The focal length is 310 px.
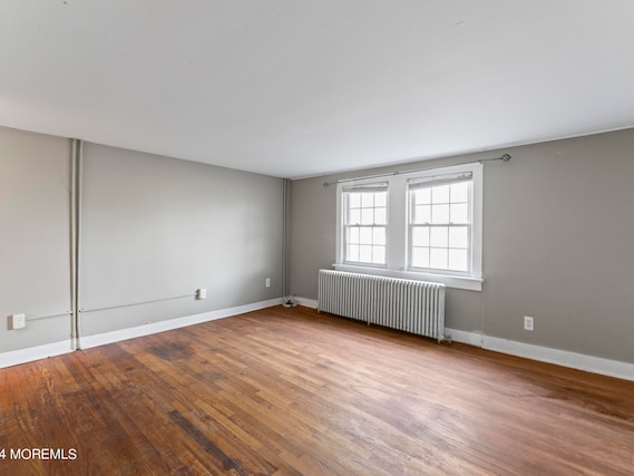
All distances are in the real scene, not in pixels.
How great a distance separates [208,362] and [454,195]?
11.2 ft

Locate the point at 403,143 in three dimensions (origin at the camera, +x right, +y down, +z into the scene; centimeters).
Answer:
(95, -104, 335)

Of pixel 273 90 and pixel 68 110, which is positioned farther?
pixel 68 110

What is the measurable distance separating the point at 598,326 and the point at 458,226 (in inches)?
64.3

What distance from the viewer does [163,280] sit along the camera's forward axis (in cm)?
413

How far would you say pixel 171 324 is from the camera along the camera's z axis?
4.19 meters

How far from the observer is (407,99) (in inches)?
89.5

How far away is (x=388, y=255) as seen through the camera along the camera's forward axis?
446 centimetres

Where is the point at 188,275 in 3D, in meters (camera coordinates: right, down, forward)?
(-1.81, 0.54, 4.39)

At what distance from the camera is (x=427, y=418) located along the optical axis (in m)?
2.19

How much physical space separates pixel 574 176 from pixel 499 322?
1.71 metres

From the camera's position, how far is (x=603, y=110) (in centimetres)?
242

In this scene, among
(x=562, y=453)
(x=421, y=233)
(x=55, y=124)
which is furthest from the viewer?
(x=421, y=233)

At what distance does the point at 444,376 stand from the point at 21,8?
3691mm

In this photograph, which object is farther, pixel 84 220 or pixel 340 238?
pixel 340 238

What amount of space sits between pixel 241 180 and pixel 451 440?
4305mm

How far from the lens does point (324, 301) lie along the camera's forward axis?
4912 millimetres

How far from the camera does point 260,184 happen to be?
5259mm

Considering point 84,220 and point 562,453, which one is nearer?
point 562,453

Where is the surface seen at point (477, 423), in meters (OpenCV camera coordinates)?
(1.12, 1.29, 2.13)

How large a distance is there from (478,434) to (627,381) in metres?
1.85

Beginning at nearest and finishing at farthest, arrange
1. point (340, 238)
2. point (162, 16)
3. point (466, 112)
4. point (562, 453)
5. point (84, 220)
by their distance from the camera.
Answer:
point (162, 16)
point (562, 453)
point (466, 112)
point (84, 220)
point (340, 238)

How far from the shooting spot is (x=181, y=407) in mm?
2324
